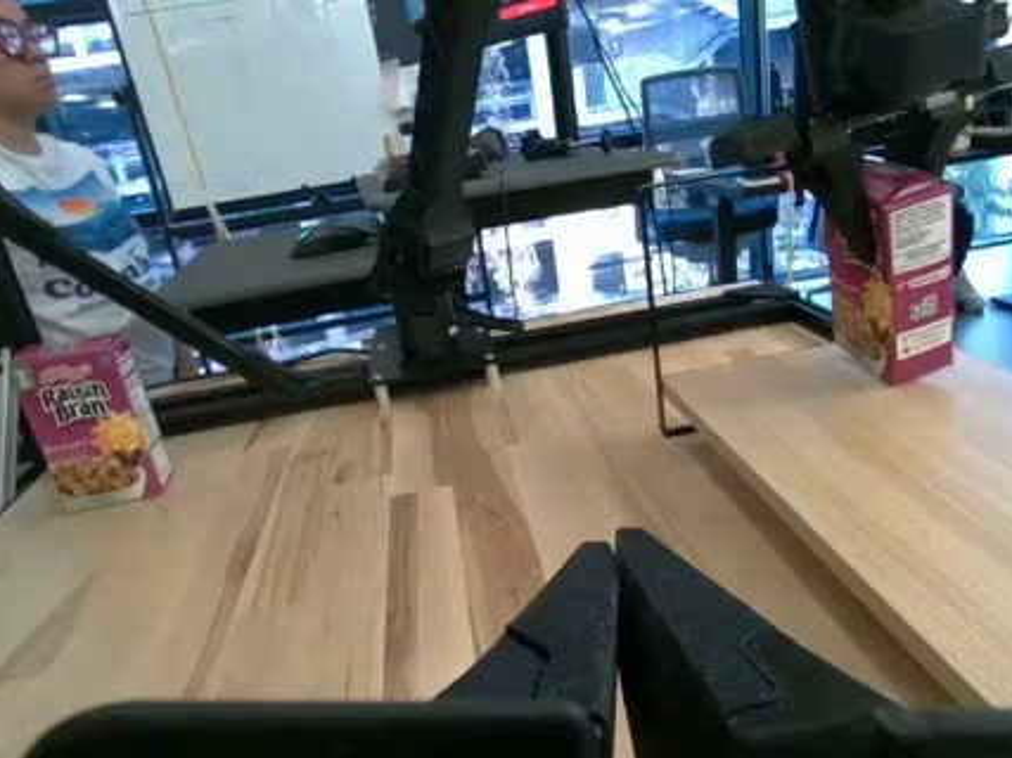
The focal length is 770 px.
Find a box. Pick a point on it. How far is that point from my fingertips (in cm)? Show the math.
Where the fingertips would meet: at (617, 561), depth ~ 10.9 cm
Box: at (84, 401), depth ~ 56.6 cm
Ahead = object depth - fingertip depth = 56.6 - 10.9 = 45.7 cm
Right of the fingertips ~ -35.0 cm
Down from the fingertips ~ -4.0 cm
Distance = sqrt(ahead**2 + right**2 + down**2) = sqrt(45.7**2 + (-35.0)**2 + (-4.0)**2) = 57.7 cm
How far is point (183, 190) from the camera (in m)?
2.769
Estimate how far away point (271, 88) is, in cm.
271.2
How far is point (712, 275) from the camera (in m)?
3.436
